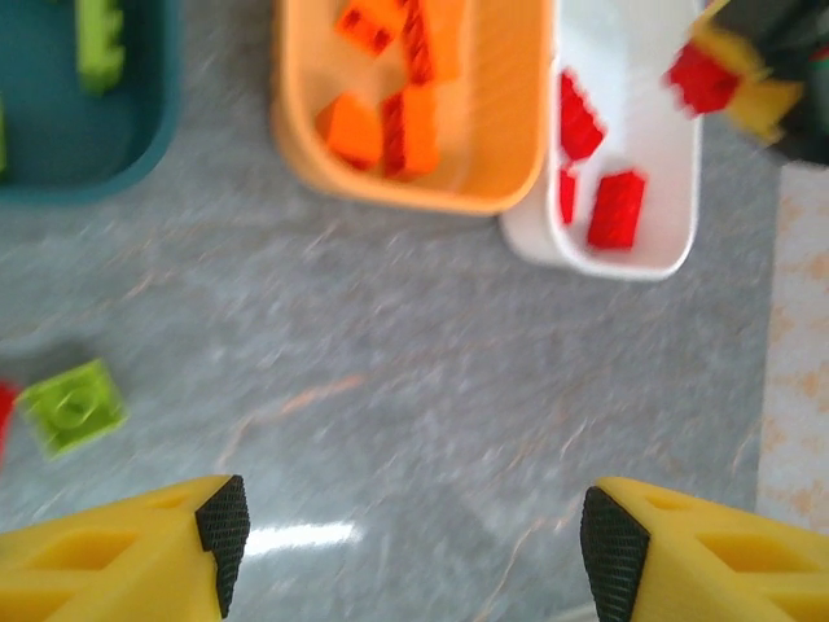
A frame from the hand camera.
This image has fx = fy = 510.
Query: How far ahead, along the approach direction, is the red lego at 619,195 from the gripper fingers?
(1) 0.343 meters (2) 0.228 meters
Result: (1)
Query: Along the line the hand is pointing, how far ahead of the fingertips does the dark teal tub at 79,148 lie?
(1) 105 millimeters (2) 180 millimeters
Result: (2)
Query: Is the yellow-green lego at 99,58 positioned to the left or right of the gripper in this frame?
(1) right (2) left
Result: (2)
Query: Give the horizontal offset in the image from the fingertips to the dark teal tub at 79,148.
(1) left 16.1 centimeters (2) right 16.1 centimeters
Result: (1)
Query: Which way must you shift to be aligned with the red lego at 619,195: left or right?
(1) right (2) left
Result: (1)
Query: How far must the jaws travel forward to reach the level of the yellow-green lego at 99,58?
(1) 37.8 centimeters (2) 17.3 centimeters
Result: (2)
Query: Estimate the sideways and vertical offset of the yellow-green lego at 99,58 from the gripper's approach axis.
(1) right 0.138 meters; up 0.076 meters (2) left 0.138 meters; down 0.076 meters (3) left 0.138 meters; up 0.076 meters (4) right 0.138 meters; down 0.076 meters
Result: (3)
